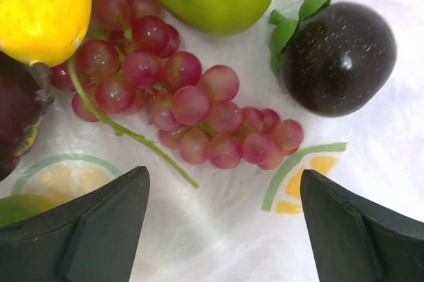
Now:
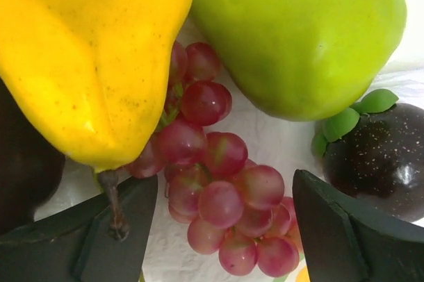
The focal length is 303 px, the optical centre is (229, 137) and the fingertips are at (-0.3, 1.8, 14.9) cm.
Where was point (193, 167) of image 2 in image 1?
[160, 88]
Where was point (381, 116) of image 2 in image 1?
[314, 16]
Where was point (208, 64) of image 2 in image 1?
[147, 6]
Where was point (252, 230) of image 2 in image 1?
[225, 125]
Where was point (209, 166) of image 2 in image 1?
[171, 81]
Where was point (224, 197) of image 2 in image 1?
[188, 95]
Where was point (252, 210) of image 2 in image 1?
[217, 104]
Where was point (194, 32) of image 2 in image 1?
out of view
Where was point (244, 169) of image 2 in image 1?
[202, 76]
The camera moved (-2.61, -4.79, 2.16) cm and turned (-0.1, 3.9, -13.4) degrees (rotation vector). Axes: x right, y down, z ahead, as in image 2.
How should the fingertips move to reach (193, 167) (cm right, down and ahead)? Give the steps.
Same point in image 1: (160, 88)
Lens distortion: small
Without the rotation = (160, 88) rotated by (0.1, -3.9, 13.4) degrees = (152, 69)
Disparity in y = 69 - 167 = -98 px
Pixels from centre = 69 - 137 = -68 px
Depth = (focal length · move down - pixels from centre · move ahead) / disparity = (303 · (-4.79) - (-68) · 2.16) / (-98) = (-1451.37 - (-146.88)) / (-98) = -1304.49 / (-98) = 13.3 cm
Right of the camera = (x - centre x) · depth / focal length = (193 - 229) · 13.3 / 303 = -1.6 cm
Down from the camera = (y - centre y) · depth / focal length = (167 - 137) · 13.3 / 303 = 1.3 cm
From the fingertips = (right, down, depth) - fingertips = (-1.6, 1.3, 13.3) - (-0.3, 1.8, 14.9) = (-1.3, -0.5, -1.6) cm
Between the fingers? maybe
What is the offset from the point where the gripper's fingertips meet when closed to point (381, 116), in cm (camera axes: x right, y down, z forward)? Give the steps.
Same point in image 1: (314, 16)
Lens distortion: small
Without the rotation = (314, 16) rotated by (0.1, -3.9, 13.4) degrees = (317, 38)
Disparity in y = 38 - 116 = -78 px
Pixels from centre = 38 - 137 = -99 px
Depth = (focal length · move down - pixels from centre · move ahead) / disparity = (303 · (-4.79) - (-99) · 2.16) / (-78) = (-1451.37 - (-213.84)) / (-78) = -1237.53 / (-78) = 15.9 cm
Right of the camera = (x - centre x) · depth / focal length = (381 - 229) · 15.9 / 303 = 8.0 cm
Down from the camera = (y - centre y) · depth / focal length = (116 - 137) · 15.9 / 303 = -1.1 cm
From the fingertips = (right, down, depth) - fingertips = (8.0, -1.1, 15.9) - (-0.3, 1.8, 14.9) = (8.3, -2.9, 1.0) cm
Between the fingers? no
